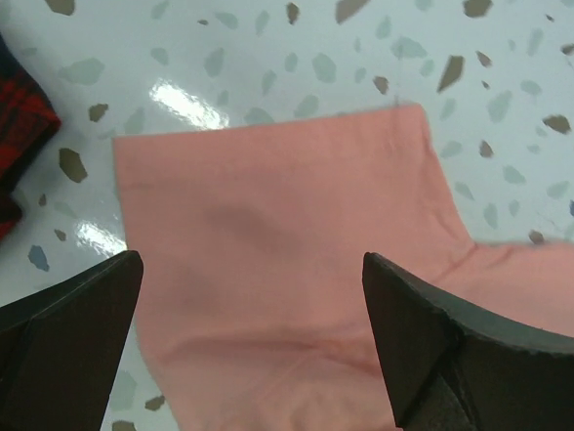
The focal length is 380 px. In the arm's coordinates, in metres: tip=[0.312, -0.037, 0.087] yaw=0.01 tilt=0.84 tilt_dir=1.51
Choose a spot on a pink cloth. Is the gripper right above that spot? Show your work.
Pink cloth: pixel (253, 223)
Where the gripper would land: (245, 241)
Gap right in the picture ≈ 0.005 m
Gap up in the picture ≈ 0.011 m
Picture right, in the arm's axes = (cos(yaw), sin(yaw)) = (cos(0.01), sin(0.01)) = (1.000, 0.010)
Picture up, in the arm's axes = (-sin(yaw), cos(yaw)) = (-0.010, 1.000)
Move = gap right · picture right + gap up · picture up = 0.005 · (1.000, 0.010) + 0.011 · (-0.010, 1.000) = (0.005, 0.011) m
New position = tip + move = (0.312, -0.037) + (0.005, 0.011) = (0.317, -0.026) m
Length of the move = √(0.005² + 0.011²) = 0.012 m
Lined up (within 0.02 m)? 0.012 < 0.02, so yes
